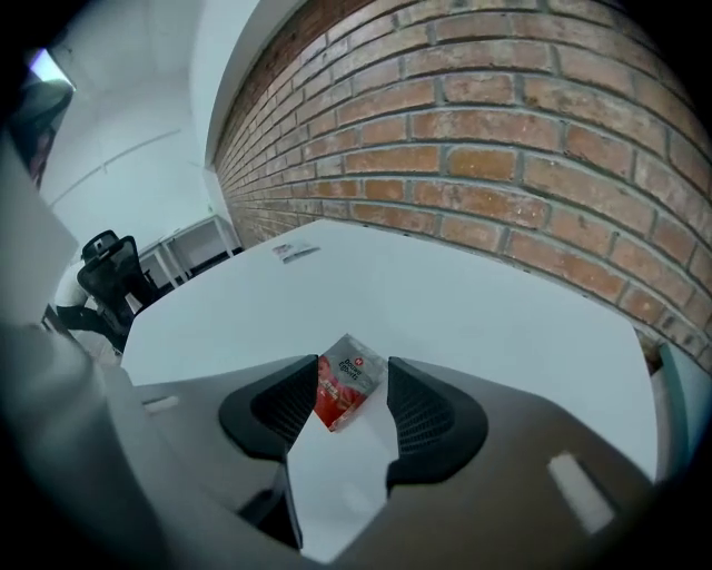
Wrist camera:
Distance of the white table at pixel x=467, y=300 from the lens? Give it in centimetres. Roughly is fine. roughly 18 cm
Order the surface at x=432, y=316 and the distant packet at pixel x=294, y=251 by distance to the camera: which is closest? the surface at x=432, y=316
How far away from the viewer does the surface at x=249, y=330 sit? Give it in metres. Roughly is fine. roughly 0.18 m
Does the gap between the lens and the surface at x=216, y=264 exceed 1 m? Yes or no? yes
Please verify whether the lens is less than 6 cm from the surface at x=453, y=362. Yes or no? no
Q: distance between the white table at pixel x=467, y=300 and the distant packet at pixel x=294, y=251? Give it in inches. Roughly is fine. roughly 12 in
